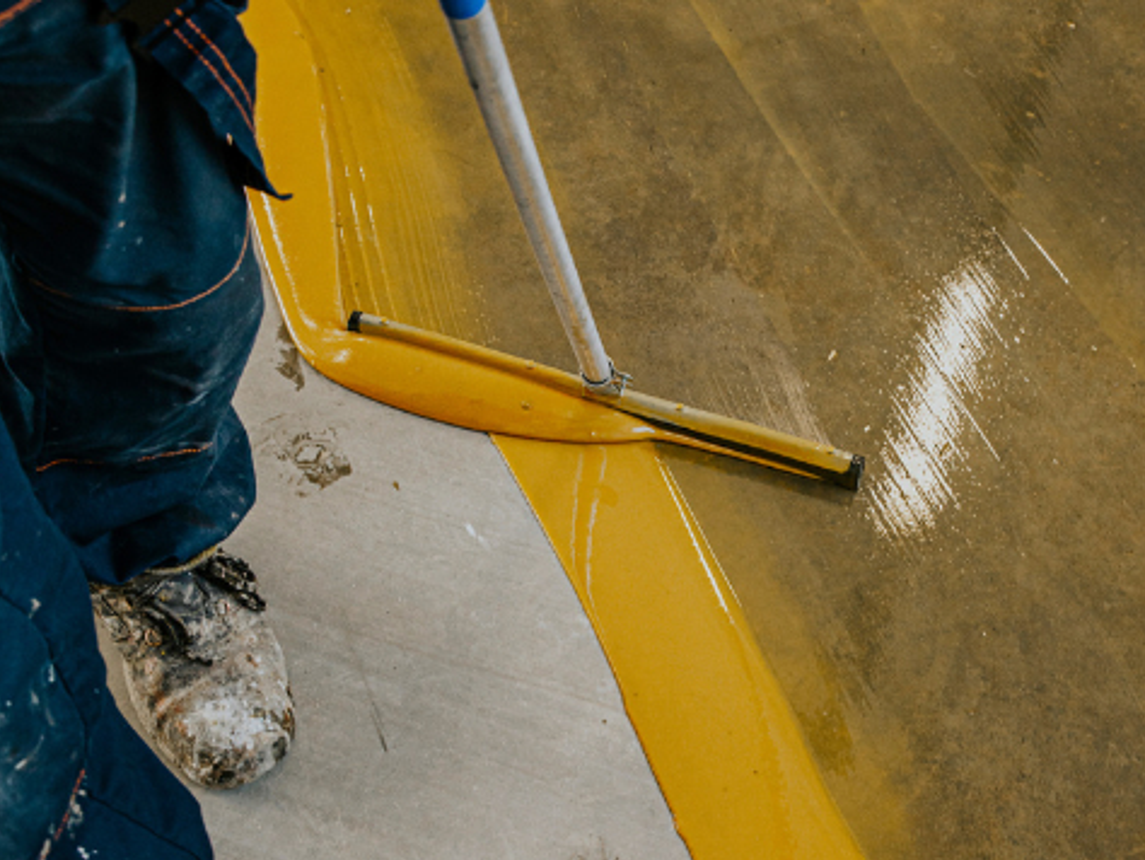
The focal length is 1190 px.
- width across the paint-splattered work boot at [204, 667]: 11.7 cm
